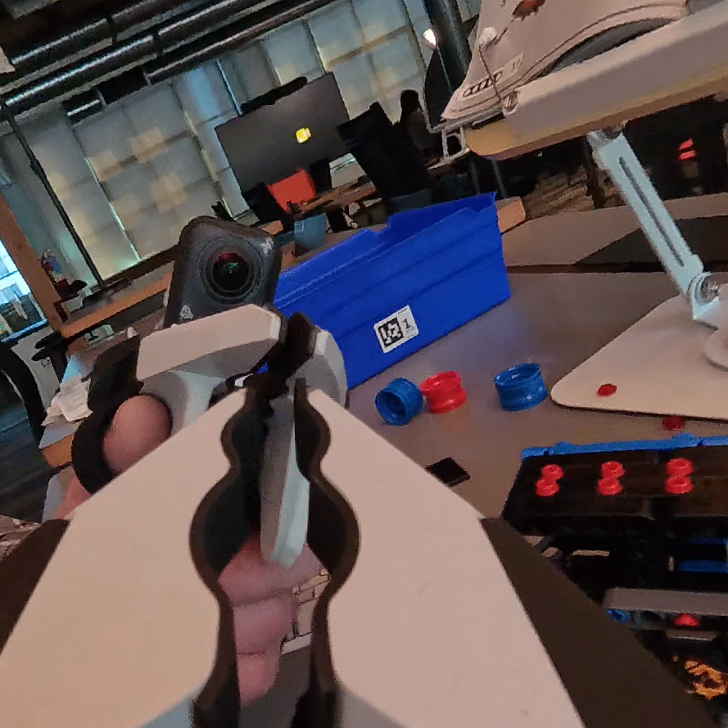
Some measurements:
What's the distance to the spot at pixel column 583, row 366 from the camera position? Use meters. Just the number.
0.475

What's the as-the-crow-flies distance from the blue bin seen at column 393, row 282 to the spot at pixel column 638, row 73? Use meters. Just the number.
0.308

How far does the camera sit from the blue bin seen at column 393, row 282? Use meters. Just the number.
0.632

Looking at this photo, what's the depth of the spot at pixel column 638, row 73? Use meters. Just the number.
0.347

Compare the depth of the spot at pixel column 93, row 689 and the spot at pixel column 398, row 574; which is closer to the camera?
spot at pixel column 93, row 689

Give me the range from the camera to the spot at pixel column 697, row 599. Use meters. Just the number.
0.171

